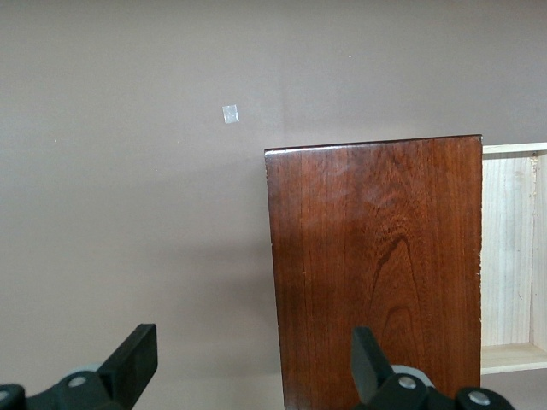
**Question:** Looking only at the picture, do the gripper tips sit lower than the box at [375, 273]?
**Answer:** yes

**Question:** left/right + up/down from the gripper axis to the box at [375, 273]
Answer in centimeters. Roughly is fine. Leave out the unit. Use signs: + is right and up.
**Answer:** [+13, -4]

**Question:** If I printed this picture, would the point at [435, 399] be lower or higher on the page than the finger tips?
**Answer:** lower

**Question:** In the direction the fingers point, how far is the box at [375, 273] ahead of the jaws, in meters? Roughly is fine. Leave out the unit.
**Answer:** 0.23

